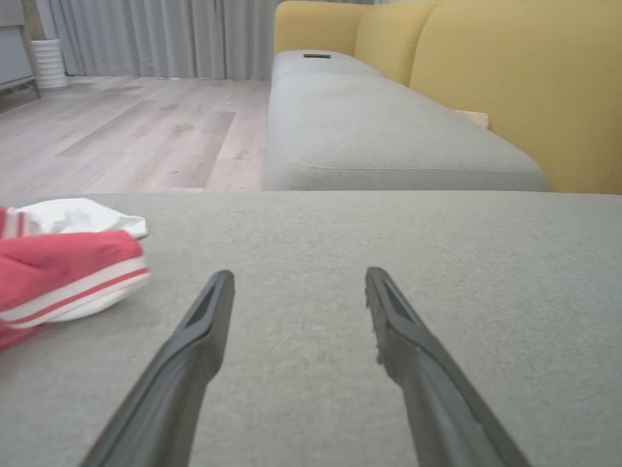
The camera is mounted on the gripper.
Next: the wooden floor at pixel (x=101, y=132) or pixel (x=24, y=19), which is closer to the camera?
the wooden floor at pixel (x=101, y=132)
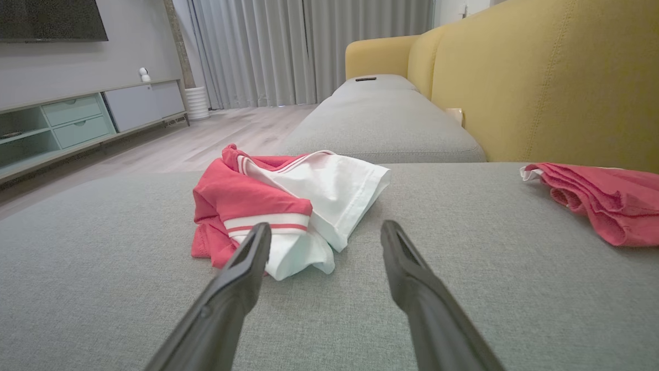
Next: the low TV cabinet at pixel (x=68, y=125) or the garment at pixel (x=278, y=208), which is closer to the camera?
the garment
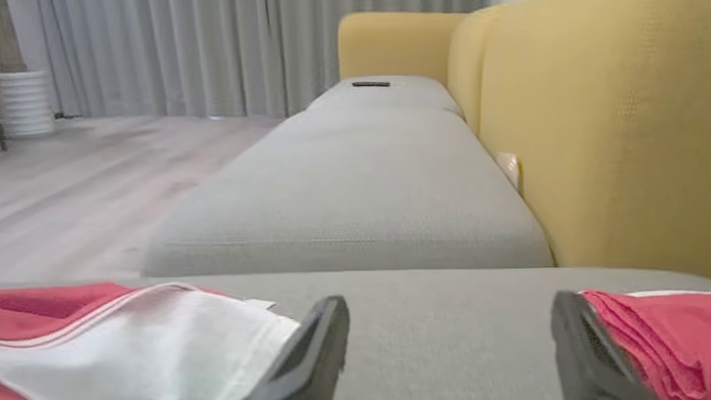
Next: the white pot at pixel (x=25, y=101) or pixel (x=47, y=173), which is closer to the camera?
pixel (x=47, y=173)
